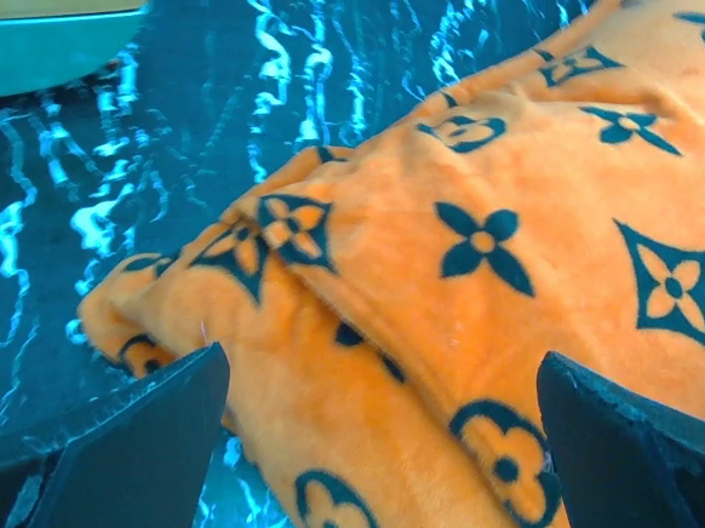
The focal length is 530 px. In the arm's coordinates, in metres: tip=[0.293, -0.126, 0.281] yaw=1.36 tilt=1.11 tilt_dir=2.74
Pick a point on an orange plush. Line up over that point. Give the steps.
Orange plush: at (625, 208)
Where the gripper would land: (299, 375)
Offset right in the image ≈ 0.151 m
Offset up in the image ≈ 0.083 m
Image right, in the arm's axes = (cos(yaw), sin(yaw)) = (cos(1.36), sin(1.36)) = (0.209, 0.978)
Image up, in the arm's axes = (-sin(yaw), cos(yaw)) = (-0.978, 0.209)
Move = offset right * image right + offset up * image up = 0.151 * (0.209, 0.978) + 0.083 * (-0.978, 0.209) = (-0.050, 0.165) m
Target = tip + move = (0.293, -0.126) + (-0.050, 0.165) = (0.243, 0.039) m
Length of the move = sqrt((-0.050)^2 + 0.165^2) = 0.172 m
Lined up to begin with (within 0.02 m)? 0.172 >= 0.02, so no
